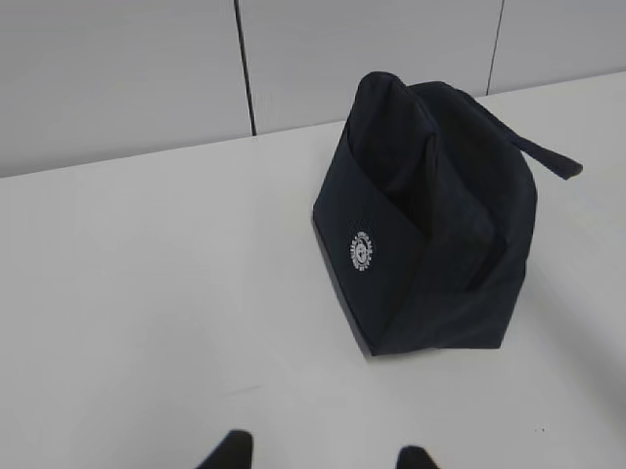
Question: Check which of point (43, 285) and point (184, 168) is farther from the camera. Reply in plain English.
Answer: Depth comparison of point (43, 285) and point (184, 168): the farther is point (184, 168).

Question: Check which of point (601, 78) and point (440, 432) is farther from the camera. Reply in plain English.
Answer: Depth comparison of point (601, 78) and point (440, 432): the farther is point (601, 78).

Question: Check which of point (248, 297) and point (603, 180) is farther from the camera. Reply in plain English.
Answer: Depth comparison of point (248, 297) and point (603, 180): the farther is point (603, 180).

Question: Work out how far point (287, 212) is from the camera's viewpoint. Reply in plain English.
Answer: Point (287, 212) lies at roughly 552 mm from the camera.

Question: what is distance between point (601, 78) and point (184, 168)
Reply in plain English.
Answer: The straight-line distance between point (601, 78) and point (184, 168) is 661 mm.

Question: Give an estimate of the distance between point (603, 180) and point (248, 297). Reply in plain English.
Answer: Going straight from point (603, 180) to point (248, 297) covers 438 mm.

